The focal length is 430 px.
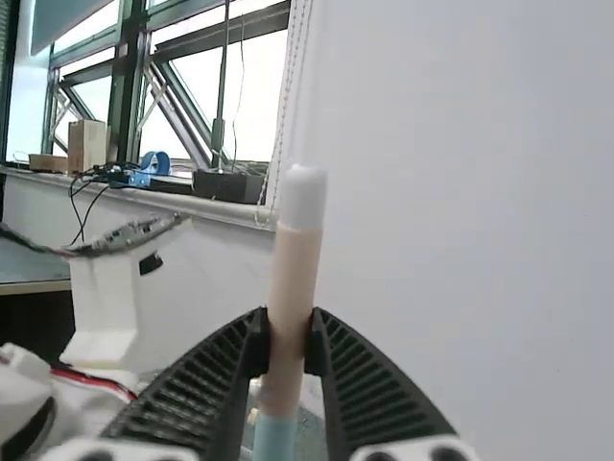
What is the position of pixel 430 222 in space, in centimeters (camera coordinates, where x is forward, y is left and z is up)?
(48.0, -12.7, 1.0)

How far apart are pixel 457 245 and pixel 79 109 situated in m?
1.958

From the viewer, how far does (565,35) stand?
15.95 inches

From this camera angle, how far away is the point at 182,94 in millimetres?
1292

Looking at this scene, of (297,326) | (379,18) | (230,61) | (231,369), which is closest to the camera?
(231,369)

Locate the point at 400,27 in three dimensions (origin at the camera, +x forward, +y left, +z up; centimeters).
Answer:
(52.3, -10.2, 24.5)

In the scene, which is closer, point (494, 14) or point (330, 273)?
point (494, 14)

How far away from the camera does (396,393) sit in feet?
0.300

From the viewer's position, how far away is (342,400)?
9.0cm

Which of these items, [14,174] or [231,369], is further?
[14,174]

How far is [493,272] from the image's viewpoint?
1.430 ft

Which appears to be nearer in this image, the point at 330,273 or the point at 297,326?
the point at 297,326

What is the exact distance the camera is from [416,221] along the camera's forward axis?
0.491 m

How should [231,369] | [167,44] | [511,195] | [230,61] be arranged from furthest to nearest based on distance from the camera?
[167,44], [230,61], [511,195], [231,369]

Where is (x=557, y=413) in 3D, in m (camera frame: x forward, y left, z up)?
(0.400, -0.223, -0.168)

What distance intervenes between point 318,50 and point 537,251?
39.9 centimetres

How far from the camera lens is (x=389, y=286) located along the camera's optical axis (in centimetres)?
51.5

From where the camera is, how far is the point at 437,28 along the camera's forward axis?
0.490m

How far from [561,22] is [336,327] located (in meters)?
0.431

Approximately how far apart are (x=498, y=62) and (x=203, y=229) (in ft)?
1.784

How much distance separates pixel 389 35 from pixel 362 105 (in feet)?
0.288

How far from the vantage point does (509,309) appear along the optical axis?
427mm

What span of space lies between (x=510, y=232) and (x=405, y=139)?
161 millimetres
